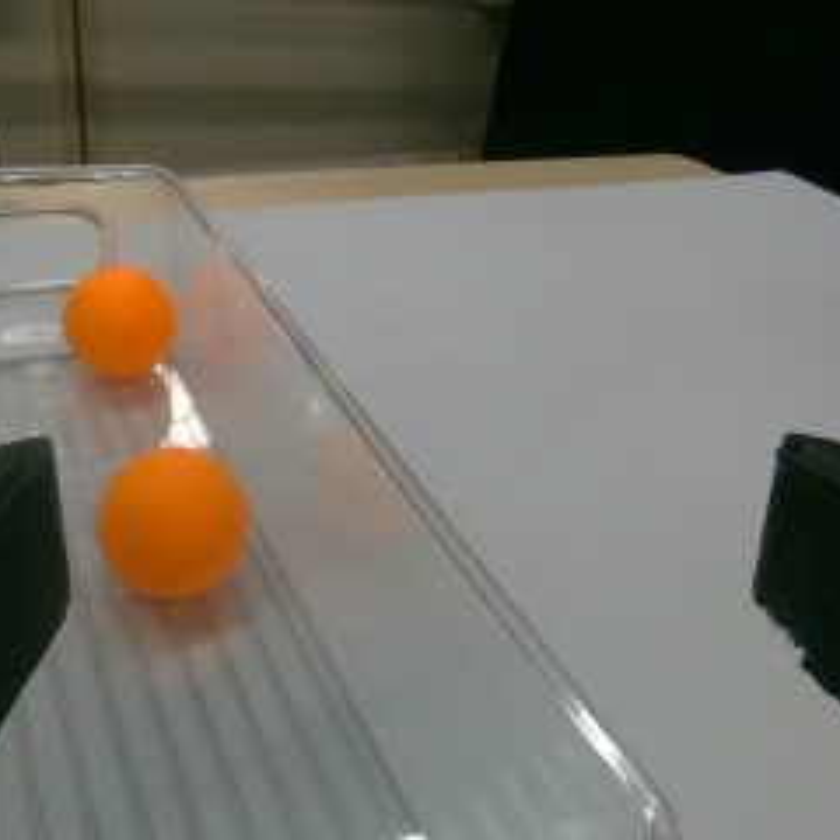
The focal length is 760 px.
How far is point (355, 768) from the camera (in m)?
0.183
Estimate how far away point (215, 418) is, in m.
0.280
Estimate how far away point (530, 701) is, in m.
0.205
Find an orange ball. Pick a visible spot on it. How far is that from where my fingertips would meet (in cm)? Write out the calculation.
Where the fingertips would meet: at (397, 470), depth ≈ 11.4 cm
Orange ball: at (176, 509), depth ≈ 19.3 cm
Ahead = object depth - fingertip depth = 19.3 - 11.4 = 7.9 cm
Right of the fingertips ≈ -4.9 cm
Down from the fingertips ≈ 1.5 cm
Straight-line distance = √(ahead² + right² + down²) = √(7.9² + (-4.9)² + 1.5²) = 9.4 cm
